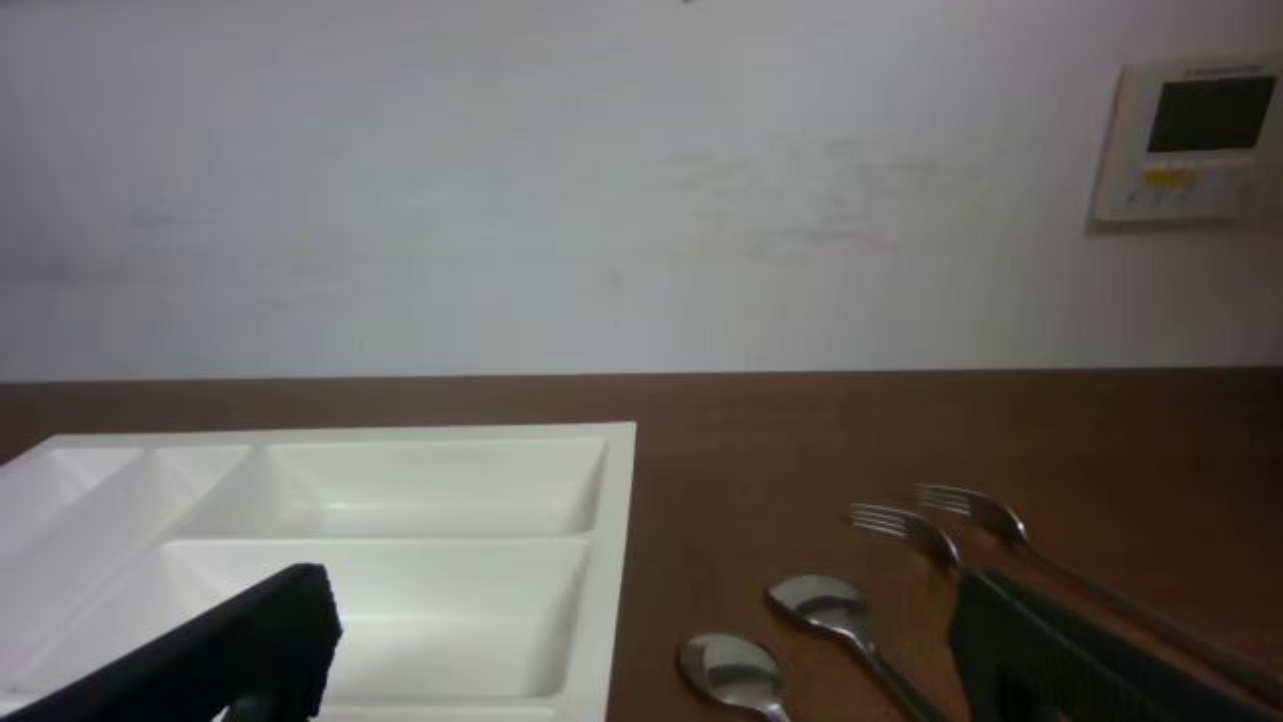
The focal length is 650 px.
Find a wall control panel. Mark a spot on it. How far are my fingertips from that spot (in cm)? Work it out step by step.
Where the fingertips would meet: pixel (634, 597), depth ≈ 9.5 cm
Wall control panel: pixel (1197, 137), depth ≈ 51.3 cm
Forward = object depth − fingertip depth = 51.3 − 9.5 = 41.8 cm
Right of the fingertips ≈ 44.8 cm
Down from the fingertips ≈ -21.1 cm
Distance = √(forward² + right² + down²) = √(41.8² + 44.8² + (-21.1)²) = 64.8 cm
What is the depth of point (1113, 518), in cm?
40.6
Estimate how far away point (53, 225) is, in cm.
64.1
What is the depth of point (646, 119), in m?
0.56
